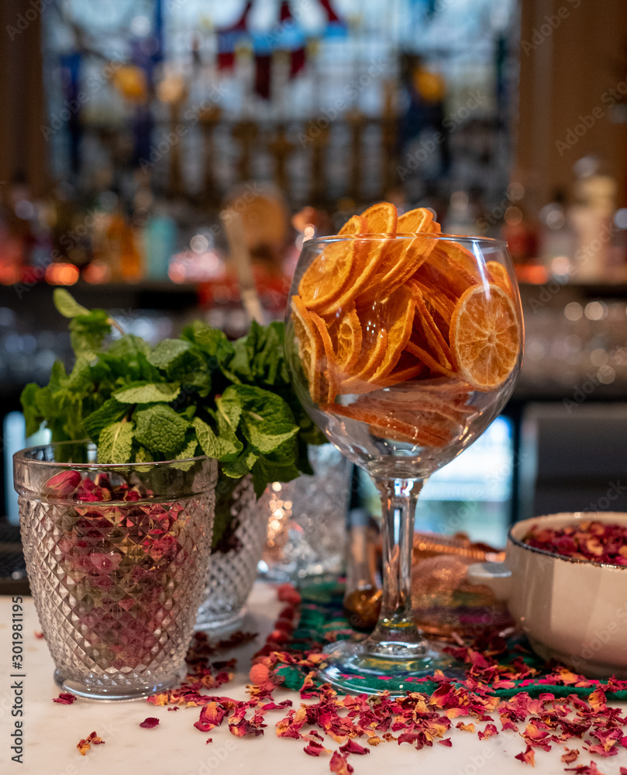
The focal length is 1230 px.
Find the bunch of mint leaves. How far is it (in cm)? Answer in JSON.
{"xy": [179, 402], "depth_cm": 58.5}
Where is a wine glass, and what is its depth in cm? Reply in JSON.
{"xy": [401, 394], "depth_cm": 53.8}
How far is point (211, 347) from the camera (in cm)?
59.8
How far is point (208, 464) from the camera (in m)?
0.557
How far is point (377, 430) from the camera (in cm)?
55.2
